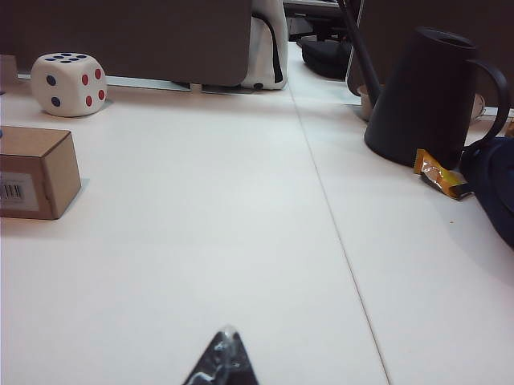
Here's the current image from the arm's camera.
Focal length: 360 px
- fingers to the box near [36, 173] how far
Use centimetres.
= 30.7
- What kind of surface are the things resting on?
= They are on a smooth white tabletop with a thin seam running across it.
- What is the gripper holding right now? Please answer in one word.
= Nothing
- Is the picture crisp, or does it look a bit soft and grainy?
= It looks a bit soft and grainy, though the main objects are still easy to make out.
